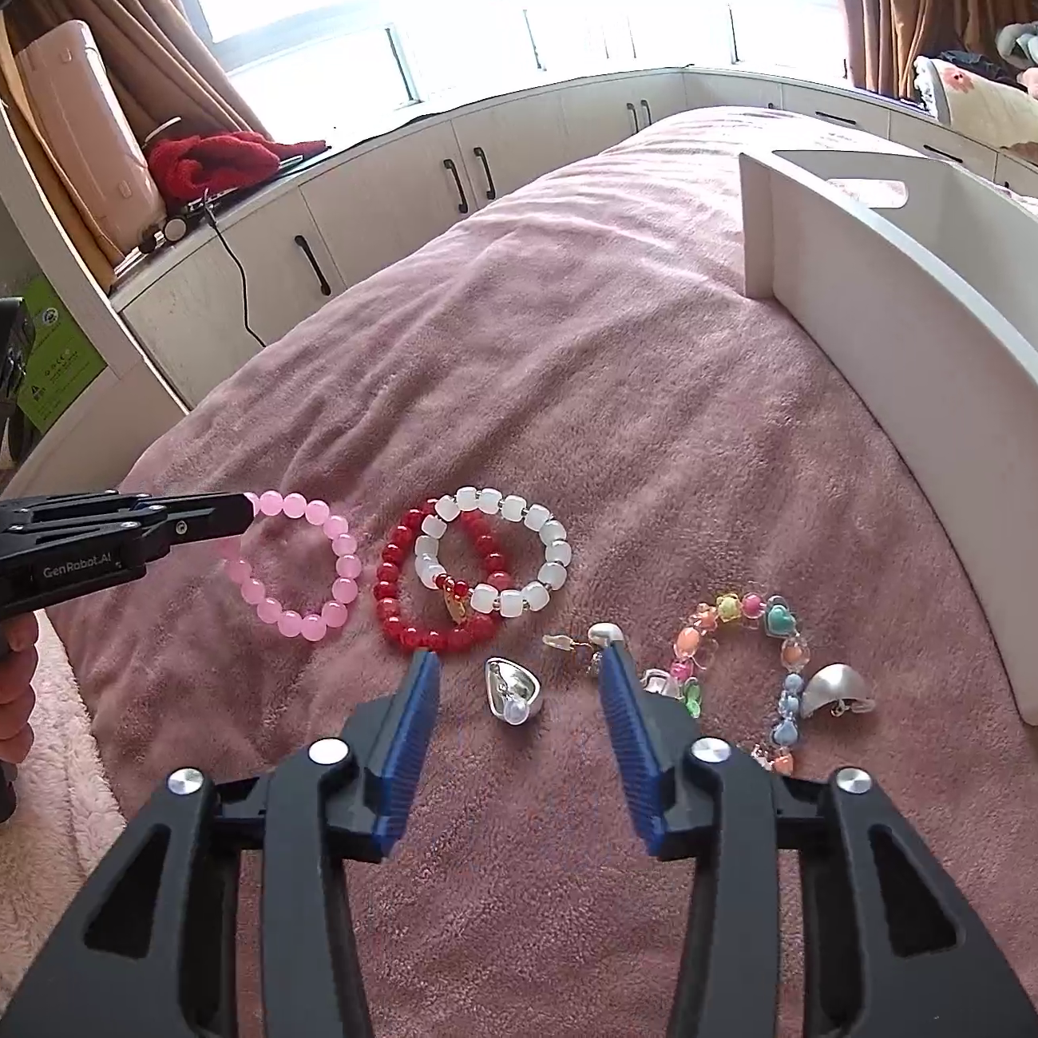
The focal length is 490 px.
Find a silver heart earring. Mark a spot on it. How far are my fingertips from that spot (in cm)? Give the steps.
Where the fingertips would meet: pixel (525, 665), depth ≈ 12.9 cm
Silver heart earring: pixel (512, 691), depth ≈ 16.1 cm
Ahead = object depth - fingertip depth = 16.1 - 12.9 = 3.2 cm
Right of the fingertips ≈ -0.4 cm
Down from the fingertips ≈ 1.8 cm
Distance = √(ahead² + right² + down²) = √(3.2² + (-0.4)² + 1.8²) = 3.7 cm
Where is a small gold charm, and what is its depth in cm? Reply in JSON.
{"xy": [586, 639], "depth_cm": 17.1}
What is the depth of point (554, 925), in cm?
11.7
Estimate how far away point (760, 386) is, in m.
0.209
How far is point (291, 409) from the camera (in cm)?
28.3
